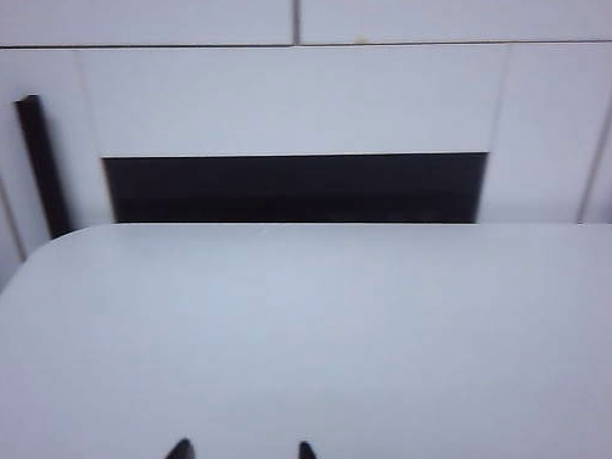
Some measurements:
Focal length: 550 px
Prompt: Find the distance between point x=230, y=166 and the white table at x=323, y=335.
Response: My estimate is 140 mm.

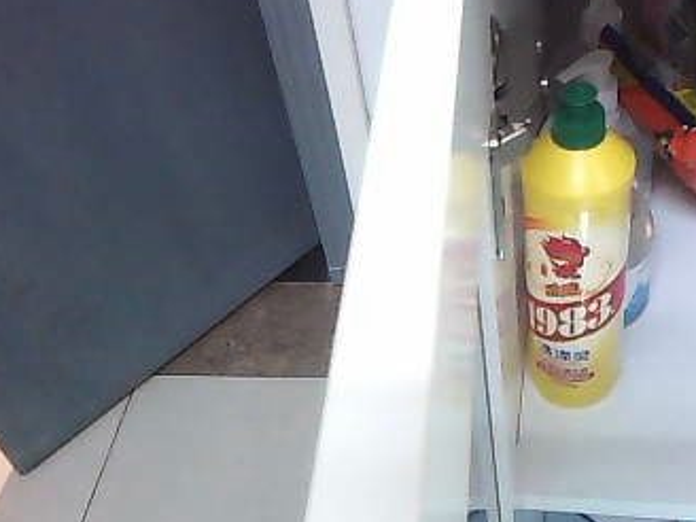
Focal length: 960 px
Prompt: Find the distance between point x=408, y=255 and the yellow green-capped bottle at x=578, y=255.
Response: My estimate is 399 mm.

